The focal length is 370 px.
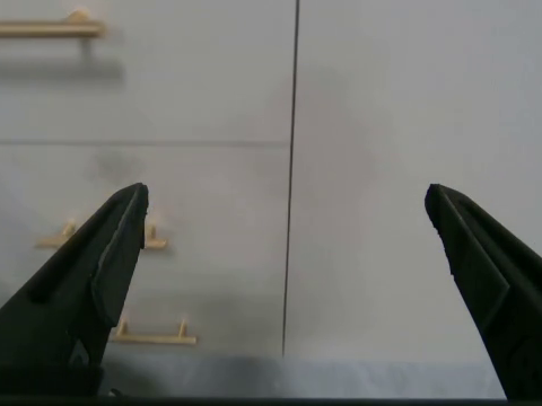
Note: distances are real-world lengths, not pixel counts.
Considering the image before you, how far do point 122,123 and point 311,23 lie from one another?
185 mm

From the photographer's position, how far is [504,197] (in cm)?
41.0

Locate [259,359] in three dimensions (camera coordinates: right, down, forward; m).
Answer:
(-0.024, 0.317, 0.747)

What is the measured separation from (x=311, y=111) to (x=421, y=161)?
0.130 m

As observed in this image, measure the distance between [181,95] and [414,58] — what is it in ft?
0.635

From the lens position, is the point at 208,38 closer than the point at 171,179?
Yes

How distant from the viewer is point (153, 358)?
2.448ft

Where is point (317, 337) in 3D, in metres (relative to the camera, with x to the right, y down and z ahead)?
(0.086, 0.249, 0.681)

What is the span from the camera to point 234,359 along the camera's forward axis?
74.7 centimetres

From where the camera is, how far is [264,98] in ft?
1.044

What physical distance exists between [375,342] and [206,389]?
341mm

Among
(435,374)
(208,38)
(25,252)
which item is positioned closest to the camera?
(208,38)

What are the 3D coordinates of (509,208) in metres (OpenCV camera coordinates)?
(0.271, 0.006, 0.422)

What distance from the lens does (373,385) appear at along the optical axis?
0.709 metres

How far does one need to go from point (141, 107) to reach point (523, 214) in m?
0.431

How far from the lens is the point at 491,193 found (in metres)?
0.406

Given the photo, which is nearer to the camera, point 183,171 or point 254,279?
point 183,171

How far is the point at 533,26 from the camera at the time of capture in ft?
0.907

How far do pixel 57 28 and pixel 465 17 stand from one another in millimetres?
294

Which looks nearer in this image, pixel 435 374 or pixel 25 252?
pixel 25 252

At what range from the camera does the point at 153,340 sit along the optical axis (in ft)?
2.054

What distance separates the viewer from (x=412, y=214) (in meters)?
0.431

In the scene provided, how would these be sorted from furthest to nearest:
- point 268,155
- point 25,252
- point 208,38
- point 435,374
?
point 435,374, point 25,252, point 268,155, point 208,38
